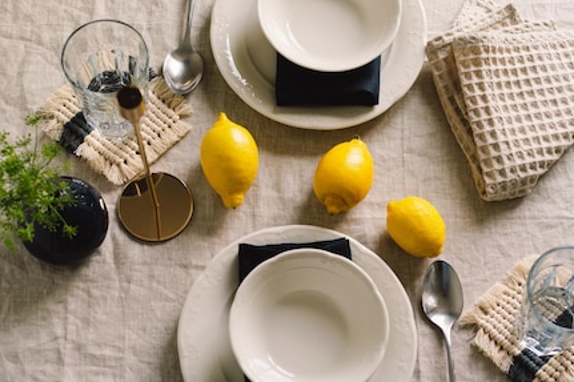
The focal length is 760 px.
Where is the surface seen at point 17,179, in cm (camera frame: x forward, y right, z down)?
(88, -30, -1)

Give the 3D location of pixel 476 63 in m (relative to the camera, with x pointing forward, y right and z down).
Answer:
(1.09, 0.28, -0.19)

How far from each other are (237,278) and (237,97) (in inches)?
11.4

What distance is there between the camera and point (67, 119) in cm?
110

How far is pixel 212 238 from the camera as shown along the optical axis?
1.05m

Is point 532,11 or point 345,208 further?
point 532,11

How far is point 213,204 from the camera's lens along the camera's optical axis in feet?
3.50

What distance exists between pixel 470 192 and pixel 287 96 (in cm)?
30

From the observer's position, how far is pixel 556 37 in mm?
1140

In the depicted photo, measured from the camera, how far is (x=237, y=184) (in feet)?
3.31

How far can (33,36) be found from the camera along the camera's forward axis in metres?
1.17

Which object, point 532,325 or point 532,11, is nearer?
point 532,325

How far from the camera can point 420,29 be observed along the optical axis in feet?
3.75

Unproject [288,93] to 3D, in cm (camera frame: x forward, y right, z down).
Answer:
(108, 0, -14)

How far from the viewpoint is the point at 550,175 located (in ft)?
3.59

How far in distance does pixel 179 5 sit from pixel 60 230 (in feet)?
1.37

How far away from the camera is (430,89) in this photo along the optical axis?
3.73ft

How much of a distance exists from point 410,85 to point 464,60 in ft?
0.28

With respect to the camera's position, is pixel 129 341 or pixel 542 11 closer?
pixel 129 341

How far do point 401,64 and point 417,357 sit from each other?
16.9 inches

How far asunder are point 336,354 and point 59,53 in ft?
2.01
